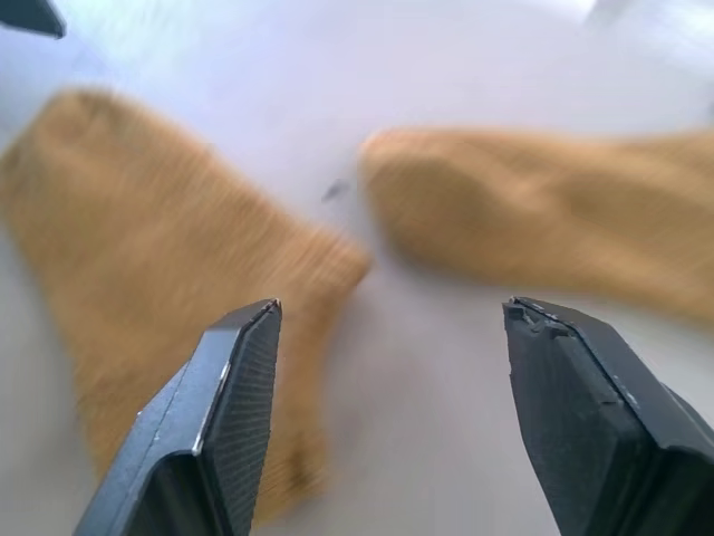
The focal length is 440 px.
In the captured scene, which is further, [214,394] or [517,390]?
[517,390]

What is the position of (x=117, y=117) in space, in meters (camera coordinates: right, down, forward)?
(-0.096, -0.061, 0.179)

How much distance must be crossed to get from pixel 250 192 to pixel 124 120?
2.63 inches

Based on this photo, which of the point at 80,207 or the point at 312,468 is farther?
the point at 80,207

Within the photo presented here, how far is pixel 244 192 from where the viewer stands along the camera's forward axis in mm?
160

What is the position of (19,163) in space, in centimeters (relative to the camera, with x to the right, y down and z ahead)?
(-13.1, -4.1, 17.1)

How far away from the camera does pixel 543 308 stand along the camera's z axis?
86 millimetres

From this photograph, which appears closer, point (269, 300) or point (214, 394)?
point (214, 394)

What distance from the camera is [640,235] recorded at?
162 mm

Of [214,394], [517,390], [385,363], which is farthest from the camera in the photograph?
[385,363]

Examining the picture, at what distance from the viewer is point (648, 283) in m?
0.152

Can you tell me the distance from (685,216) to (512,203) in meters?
0.070

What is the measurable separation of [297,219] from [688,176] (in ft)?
0.520

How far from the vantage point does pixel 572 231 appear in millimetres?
161

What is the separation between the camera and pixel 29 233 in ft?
0.518

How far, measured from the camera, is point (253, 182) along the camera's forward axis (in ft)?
0.579

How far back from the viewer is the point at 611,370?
0.213 feet

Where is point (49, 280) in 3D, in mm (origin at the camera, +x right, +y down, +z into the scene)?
(-103, 5, 148)

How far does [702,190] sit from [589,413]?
0.160 m

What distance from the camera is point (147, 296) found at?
0.140 meters

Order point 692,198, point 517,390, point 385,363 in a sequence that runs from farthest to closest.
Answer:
point 692,198
point 385,363
point 517,390

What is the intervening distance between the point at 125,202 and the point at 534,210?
15.0 centimetres

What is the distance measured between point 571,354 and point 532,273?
0.274 feet
